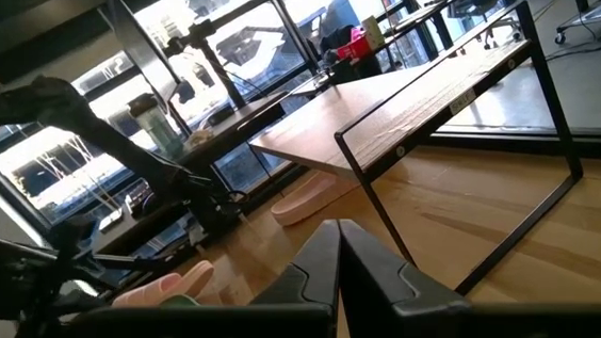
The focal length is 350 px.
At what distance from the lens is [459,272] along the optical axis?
1.010 feet

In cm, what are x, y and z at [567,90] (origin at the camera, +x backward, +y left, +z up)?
(-229.3, -181.2, 53.6)

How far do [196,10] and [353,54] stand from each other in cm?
184.0

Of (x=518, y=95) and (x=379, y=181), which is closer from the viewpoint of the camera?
(x=379, y=181)

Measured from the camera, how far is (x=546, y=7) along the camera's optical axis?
3571 mm

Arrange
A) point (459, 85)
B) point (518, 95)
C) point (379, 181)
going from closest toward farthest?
point (459, 85) < point (379, 181) < point (518, 95)

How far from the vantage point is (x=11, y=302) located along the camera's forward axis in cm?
43.2

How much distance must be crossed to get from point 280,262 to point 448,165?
27.5 cm

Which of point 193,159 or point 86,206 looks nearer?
point 193,159

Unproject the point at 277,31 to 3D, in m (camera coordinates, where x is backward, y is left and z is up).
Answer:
(-3.492, 0.228, 1.380)

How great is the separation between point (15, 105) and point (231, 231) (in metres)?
0.413

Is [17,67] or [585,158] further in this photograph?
[17,67]

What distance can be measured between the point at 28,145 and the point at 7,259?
3.477m

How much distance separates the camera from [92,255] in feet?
1.637

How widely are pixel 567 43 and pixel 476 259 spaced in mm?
3528

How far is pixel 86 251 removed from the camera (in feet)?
1.590

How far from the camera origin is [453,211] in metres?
0.386

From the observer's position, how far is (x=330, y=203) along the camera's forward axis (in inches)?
22.65

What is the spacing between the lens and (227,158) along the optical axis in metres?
1.097

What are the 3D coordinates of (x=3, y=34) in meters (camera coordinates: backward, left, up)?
(-3.029, 2.558, 1.156)

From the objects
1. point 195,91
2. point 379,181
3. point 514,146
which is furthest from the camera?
point 195,91

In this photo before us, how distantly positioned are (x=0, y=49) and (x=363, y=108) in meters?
3.871

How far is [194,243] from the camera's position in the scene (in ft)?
2.346
